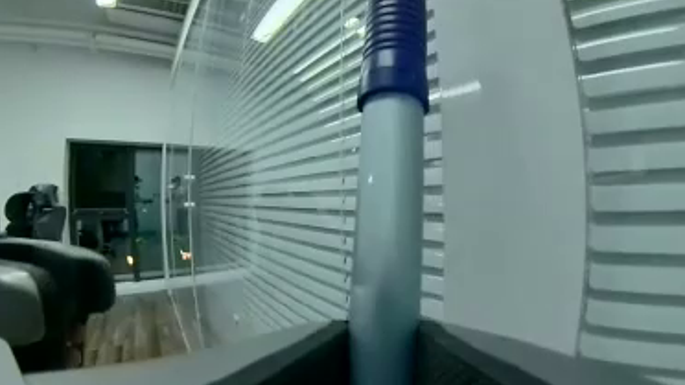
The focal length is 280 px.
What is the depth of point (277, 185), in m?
0.45
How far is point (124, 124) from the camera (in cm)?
274.3
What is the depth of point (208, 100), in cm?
88.9
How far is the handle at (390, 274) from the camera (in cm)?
10.3
